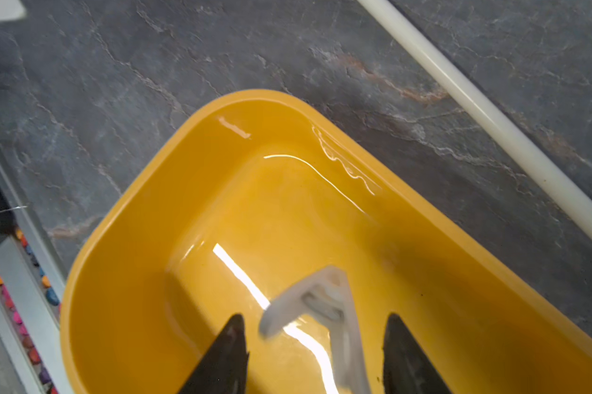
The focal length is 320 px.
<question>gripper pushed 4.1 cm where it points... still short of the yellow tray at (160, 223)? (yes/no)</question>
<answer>Yes</answer>
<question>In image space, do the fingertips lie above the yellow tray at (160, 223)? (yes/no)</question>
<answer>No.</answer>
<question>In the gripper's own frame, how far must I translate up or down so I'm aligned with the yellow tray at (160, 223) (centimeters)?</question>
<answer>The gripper's vertical error to the yellow tray at (160, 223), expressed in its own frame, is 3.1 cm down.</answer>
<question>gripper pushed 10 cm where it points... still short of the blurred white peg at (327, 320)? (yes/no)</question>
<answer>No</answer>
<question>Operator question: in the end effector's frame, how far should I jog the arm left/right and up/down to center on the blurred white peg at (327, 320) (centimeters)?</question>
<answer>To line the gripper up with the blurred white peg at (327, 320) in its own frame, it should move 0.8 cm to the right and 8.0 cm down.</answer>
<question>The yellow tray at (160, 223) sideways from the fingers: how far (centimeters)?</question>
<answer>The lateral offset of the yellow tray at (160, 223) from the gripper fingertips is 9.2 cm to the left.</answer>
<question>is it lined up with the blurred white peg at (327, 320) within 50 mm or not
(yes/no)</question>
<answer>No</answer>
